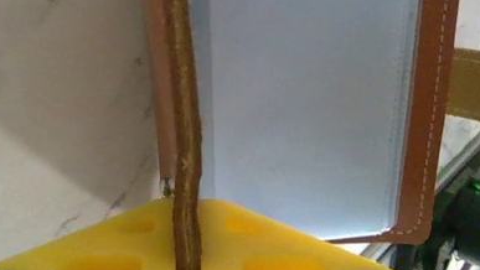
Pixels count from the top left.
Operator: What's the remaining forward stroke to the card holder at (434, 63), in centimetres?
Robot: 5.1 cm
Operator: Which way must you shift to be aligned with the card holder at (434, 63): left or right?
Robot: Right
